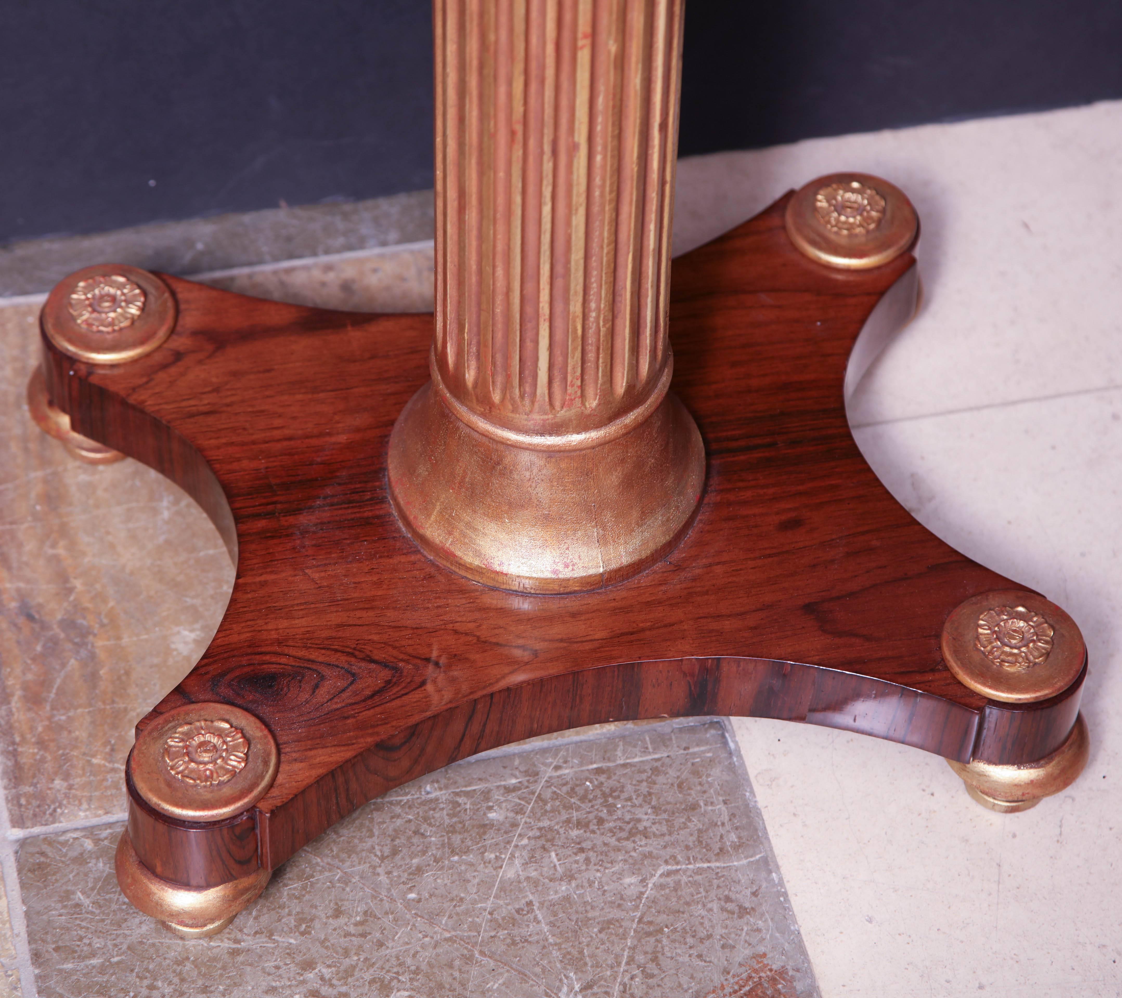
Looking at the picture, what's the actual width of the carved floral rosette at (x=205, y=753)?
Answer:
Approximately 1.5 inches
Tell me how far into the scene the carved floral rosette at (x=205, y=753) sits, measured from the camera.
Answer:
Approximately 46.2 inches
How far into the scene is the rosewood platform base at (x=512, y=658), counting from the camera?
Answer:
Approximately 48.1 inches
